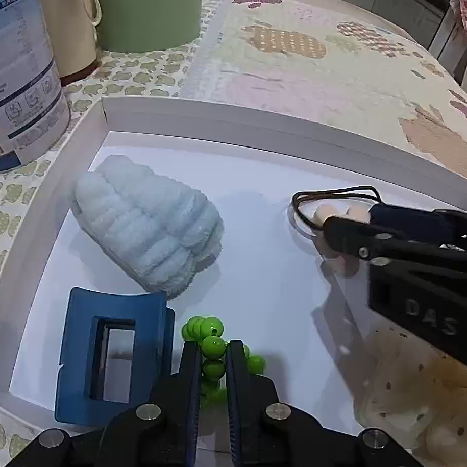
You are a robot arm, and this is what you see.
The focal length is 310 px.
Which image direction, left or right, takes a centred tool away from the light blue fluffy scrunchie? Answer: right
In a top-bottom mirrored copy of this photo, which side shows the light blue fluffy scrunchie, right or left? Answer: left
